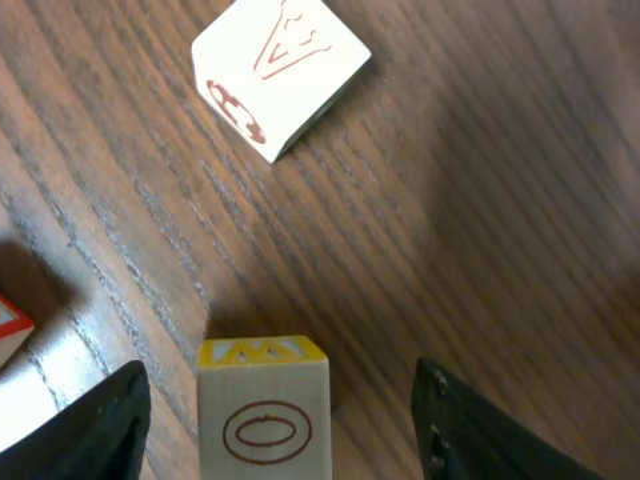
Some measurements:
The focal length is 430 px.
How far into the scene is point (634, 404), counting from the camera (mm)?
Around 146 mm
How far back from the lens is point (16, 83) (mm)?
Around 108 mm
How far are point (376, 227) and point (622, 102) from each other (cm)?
Around 9.1 cm
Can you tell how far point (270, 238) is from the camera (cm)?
Around 12.2 cm
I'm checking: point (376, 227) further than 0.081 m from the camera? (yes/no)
Yes
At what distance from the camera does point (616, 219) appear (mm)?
Around 147 mm
